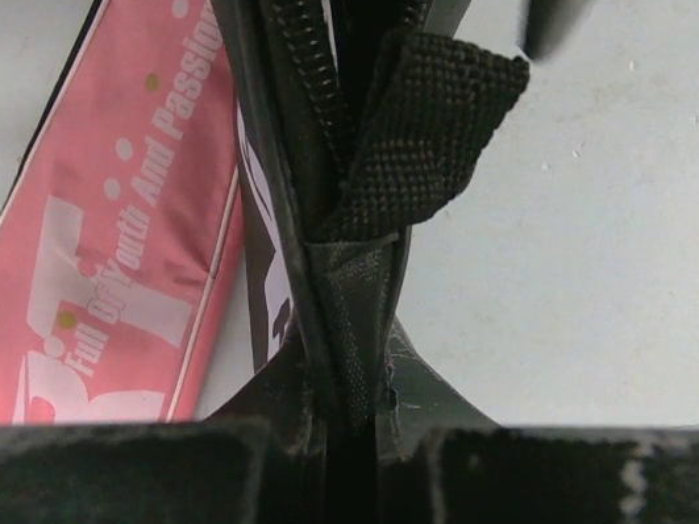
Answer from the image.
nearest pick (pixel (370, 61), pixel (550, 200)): pixel (370, 61)
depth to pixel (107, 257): 32.2 cm
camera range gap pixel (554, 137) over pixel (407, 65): 18.1 cm
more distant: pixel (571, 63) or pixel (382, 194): pixel (571, 63)
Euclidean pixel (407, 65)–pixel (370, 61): 1.3 cm
